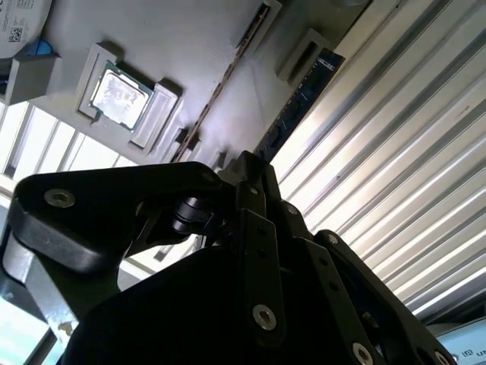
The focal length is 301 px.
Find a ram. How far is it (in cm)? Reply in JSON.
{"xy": [300, 94], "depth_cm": 13.5}
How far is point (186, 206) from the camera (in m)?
0.104
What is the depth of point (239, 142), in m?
0.234
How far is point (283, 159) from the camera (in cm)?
24.8
